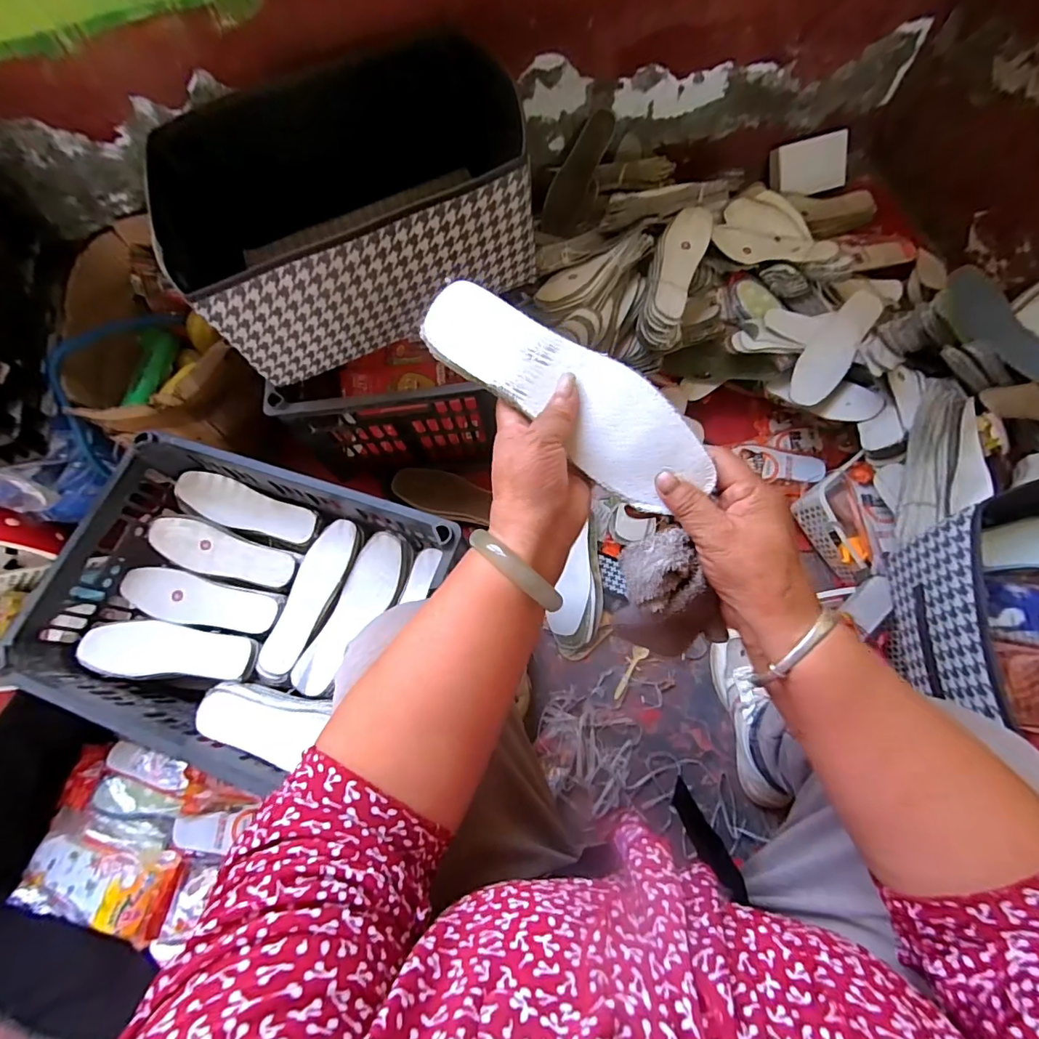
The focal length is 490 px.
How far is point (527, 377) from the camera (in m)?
0.33
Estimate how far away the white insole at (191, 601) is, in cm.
68.8
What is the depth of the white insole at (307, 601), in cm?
67.6
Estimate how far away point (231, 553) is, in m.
0.69
